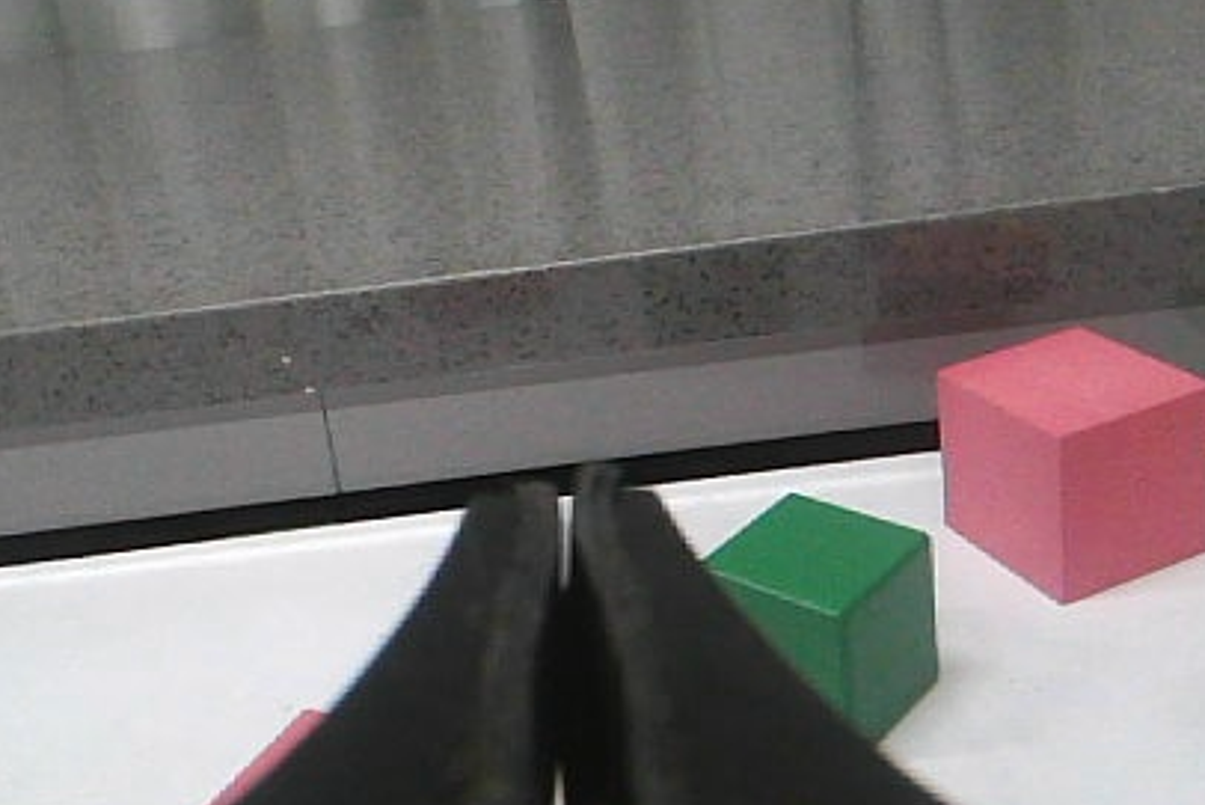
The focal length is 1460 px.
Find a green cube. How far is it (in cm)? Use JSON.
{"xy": [832, 580], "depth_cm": 39.7}
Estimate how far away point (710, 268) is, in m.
0.534
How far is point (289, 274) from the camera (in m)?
0.567
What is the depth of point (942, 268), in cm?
53.3
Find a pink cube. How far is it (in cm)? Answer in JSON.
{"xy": [1075, 435], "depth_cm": 43.8}
